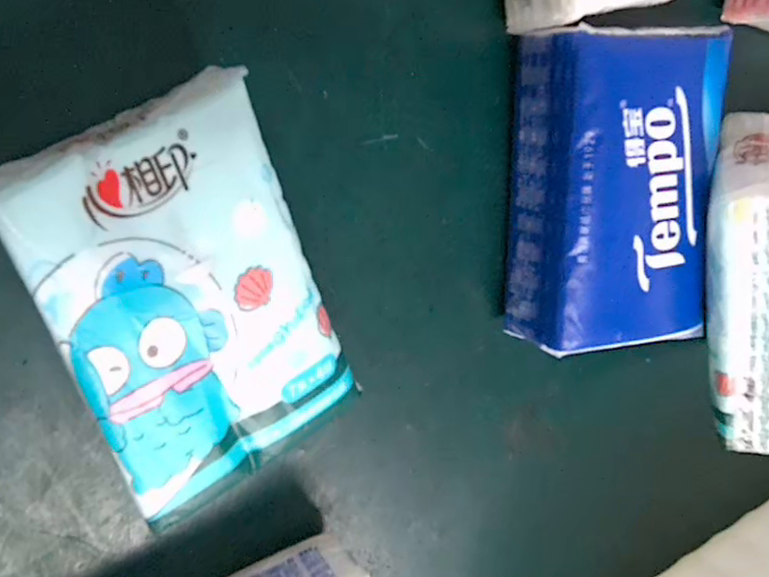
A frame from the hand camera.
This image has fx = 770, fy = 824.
To place a cup beside the dark blue Tempo packet at pixel (x=620, y=92) on the side away from the teal packet at pixel (x=142, y=220), should it go right or left of the dark blue Tempo packet at pixel (x=620, y=92) in the image?
right
Would the teal packet at pixel (x=142, y=220) get closer to the centre if the camera's view shifted right?
no
Is the dark blue Tempo packet at pixel (x=620, y=92) farther from the left or right edge of the photo?
left
If each object's y is its pixel distance from the top edge of the image, which is farther from zero, the teal packet at pixel (x=142, y=220) or the dark blue Tempo packet at pixel (x=620, y=92)?
the teal packet
With y measured upward from the image's bottom edge, is the y of the teal packet at pixel (x=142, y=220) greater than the y of the dark blue Tempo packet at pixel (x=620, y=92)?
no
